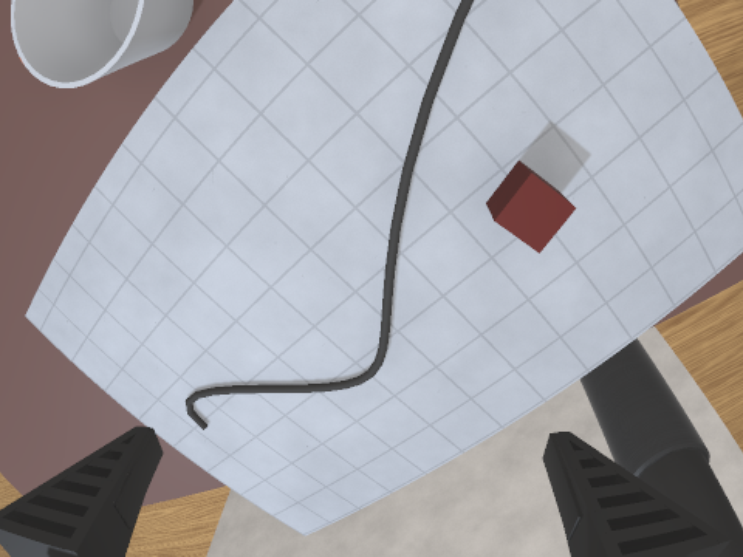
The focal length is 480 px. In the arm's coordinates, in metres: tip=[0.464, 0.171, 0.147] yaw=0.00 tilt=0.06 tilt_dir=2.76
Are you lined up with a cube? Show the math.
Cube: at (530, 206)
Going straight down, the gripper lands at: (387, 205)
Gap right in the image ≈ 0.081 m
Gap up in the image ≈ 0.013 m
Image right, in the arm's axes = (cos(yaw), sin(yaw)) = (cos(0.00), sin(0.00)) = (1.000, 0.000)
Image up, in the arm's axes = (-sin(yaw), cos(yaw)) = (0.000, 1.000)
Move = gap right * image right + gap up * image up = 0.081 * (1.000, 0.000) + 0.013 * (0.000, 1.000) = (0.081, 0.013) m
Target = tip + move = (0.464, 0.171) + (0.081, 0.013) = (0.545, 0.184) m
Distance to move = sqrt(0.081^2 + 0.013^2) = 0.082 m
Lined up (within 0.02 m)? 0.082 >= 0.02, so no
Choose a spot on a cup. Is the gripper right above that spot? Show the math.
Cup: at (93, 36)
Going straight down, the gripper lands at: (387, 205)
Gap right in the image ≈ -0.181 m
Gap up in the image ≈ 0.121 m
Image right, in the arm's axes = (cos(yaw), sin(yaw)) = (cos(0.00), sin(0.00)) = (1.000, 0.000)
Image up, in the arm's axes = (-sin(yaw), cos(yaw)) = (0.000, 1.000)
Move = gap right * image right + gap up * image up = -0.181 * (1.000, 0.000) + 0.121 * (0.000, 1.000) = (-0.181, 0.121) m
Target = tip + move = (0.464, 0.171) + (-0.181, 0.121) = (0.283, 0.292) m
Distance to move = sqrt((-0.181)^2 + 0.121^2) = 0.218 m
Lined up (within 0.02 m)? 0.218 >= 0.02, so no
